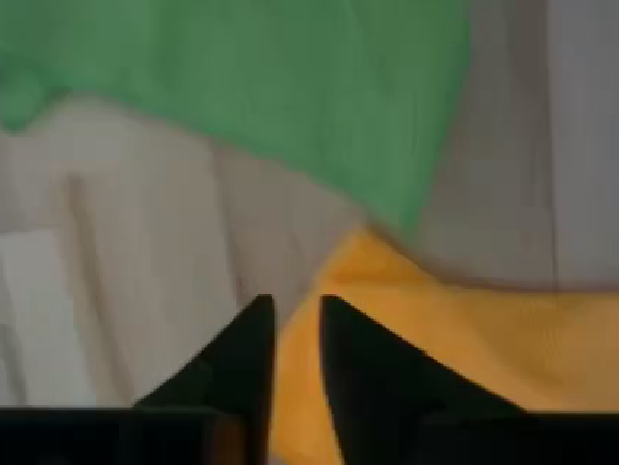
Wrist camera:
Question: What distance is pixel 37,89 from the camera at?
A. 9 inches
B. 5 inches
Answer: A

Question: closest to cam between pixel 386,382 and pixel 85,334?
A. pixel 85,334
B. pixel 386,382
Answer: B

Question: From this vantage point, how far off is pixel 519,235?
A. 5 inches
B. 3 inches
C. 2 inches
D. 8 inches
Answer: D

